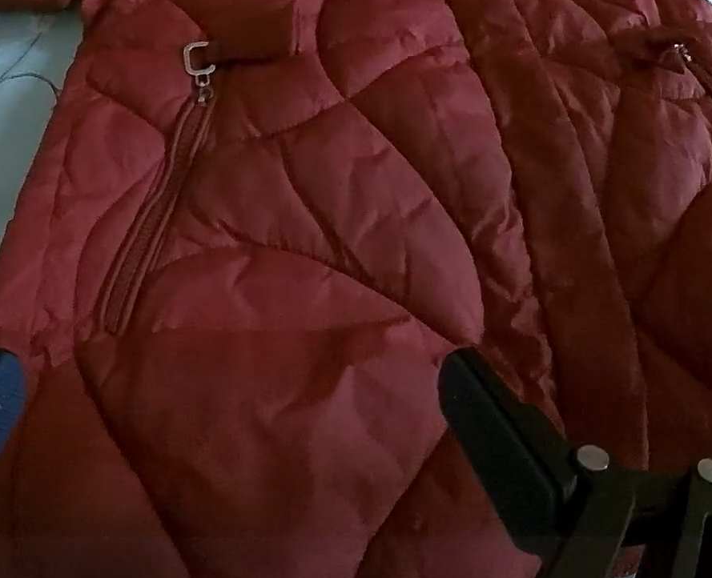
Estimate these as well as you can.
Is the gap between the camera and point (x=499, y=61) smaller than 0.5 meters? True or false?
true

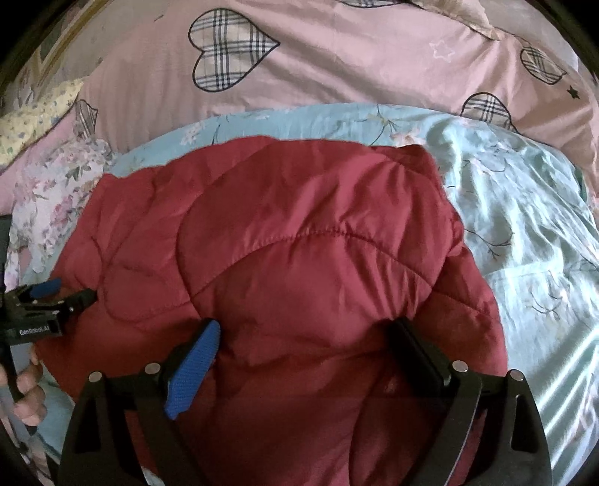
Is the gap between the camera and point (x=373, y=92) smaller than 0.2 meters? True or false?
false

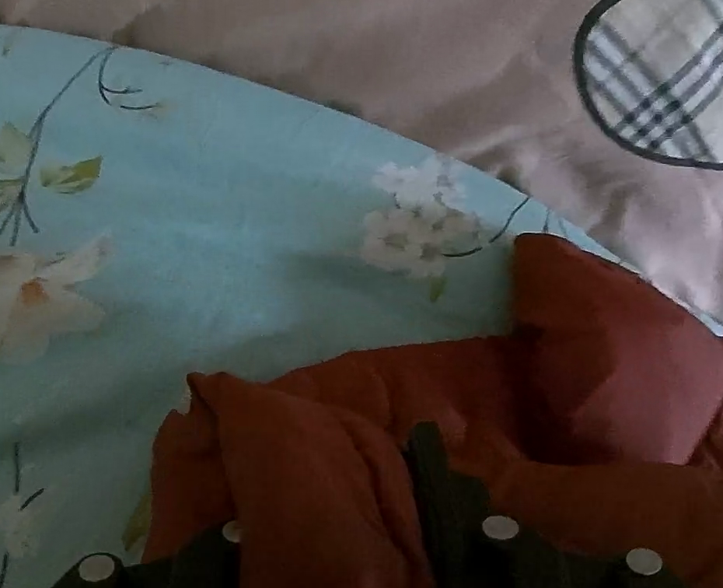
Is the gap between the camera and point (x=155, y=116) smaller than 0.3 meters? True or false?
true

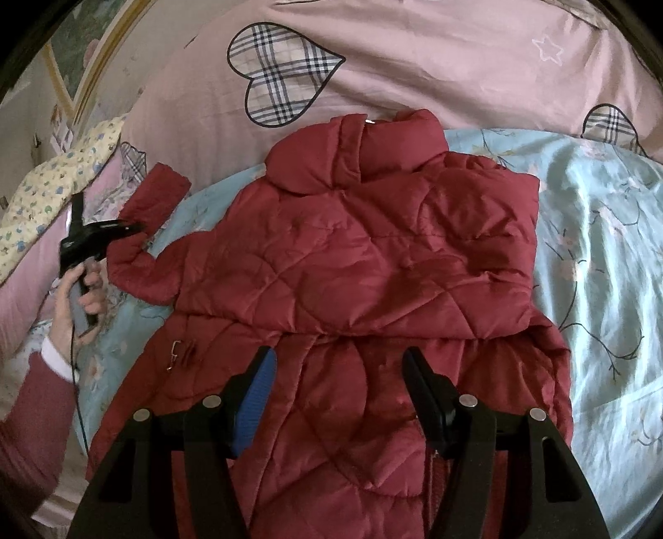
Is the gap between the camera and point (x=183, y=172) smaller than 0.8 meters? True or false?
true

